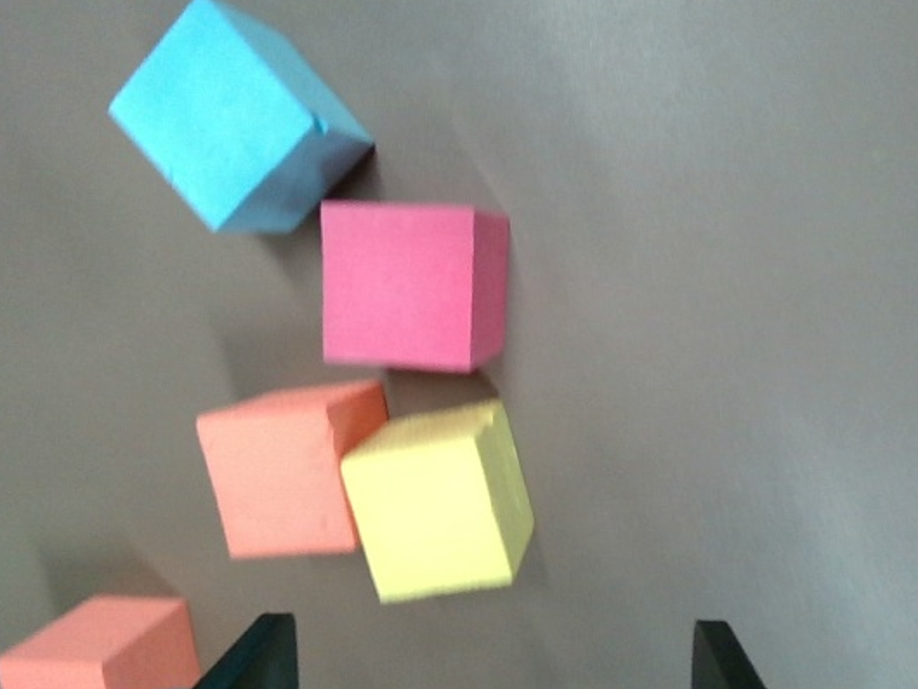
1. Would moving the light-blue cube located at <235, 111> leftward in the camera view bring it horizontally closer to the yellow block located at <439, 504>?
No.
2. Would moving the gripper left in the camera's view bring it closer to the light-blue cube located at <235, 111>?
Yes.
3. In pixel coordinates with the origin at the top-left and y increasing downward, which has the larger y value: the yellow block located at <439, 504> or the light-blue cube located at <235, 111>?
The yellow block.
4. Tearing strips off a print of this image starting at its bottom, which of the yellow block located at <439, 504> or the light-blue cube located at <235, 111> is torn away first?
The yellow block.
